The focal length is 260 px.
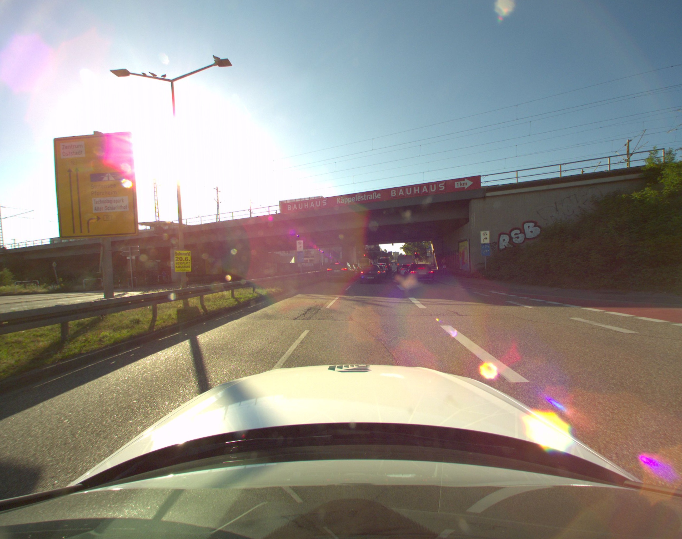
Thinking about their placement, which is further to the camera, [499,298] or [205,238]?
[205,238]

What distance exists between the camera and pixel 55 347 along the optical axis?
4.42m

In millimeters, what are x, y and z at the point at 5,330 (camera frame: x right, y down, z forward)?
(-4971, 896, 3733)

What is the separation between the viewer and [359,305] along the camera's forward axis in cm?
925

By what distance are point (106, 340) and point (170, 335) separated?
102 cm

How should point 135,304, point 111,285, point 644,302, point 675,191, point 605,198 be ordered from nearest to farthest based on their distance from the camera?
1. point 135,304
2. point 644,302
3. point 675,191
4. point 605,198
5. point 111,285

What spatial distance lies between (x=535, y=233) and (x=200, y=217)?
109 ft

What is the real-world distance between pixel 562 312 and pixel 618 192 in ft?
53.7

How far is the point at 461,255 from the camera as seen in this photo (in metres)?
23.8

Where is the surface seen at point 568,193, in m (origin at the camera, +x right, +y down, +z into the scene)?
(15.52, -5.11, 17.76)

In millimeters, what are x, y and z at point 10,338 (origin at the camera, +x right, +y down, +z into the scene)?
(-6465, 1340, 4918)

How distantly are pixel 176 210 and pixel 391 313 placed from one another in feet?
32.8

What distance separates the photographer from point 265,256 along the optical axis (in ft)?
181

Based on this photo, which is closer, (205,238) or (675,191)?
(675,191)

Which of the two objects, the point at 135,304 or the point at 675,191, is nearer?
the point at 135,304

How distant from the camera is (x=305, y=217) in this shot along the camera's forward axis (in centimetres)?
2496

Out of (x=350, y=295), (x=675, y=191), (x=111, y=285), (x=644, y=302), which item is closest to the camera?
(x=644, y=302)

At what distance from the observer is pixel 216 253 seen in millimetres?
41048

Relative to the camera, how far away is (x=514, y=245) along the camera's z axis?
19035mm

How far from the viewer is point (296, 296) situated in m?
12.2

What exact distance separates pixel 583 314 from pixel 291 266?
66.1 m

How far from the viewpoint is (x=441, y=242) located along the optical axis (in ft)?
121

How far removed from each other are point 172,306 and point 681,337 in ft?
41.9
